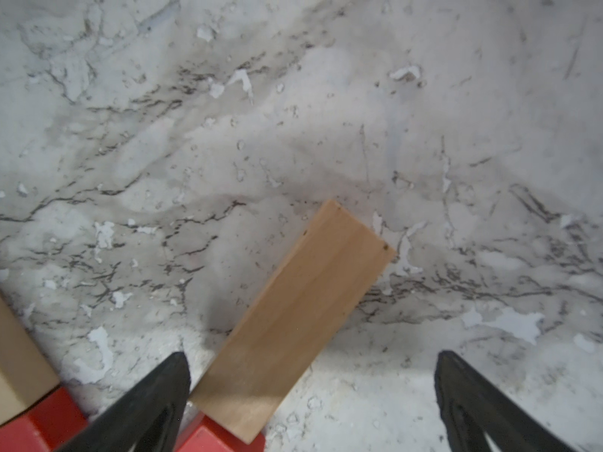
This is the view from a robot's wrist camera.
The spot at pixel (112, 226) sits 4.1 inches from the camera.
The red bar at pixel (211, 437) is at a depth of 3.8 inches.
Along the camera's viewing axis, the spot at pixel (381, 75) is 3.7 inches out.
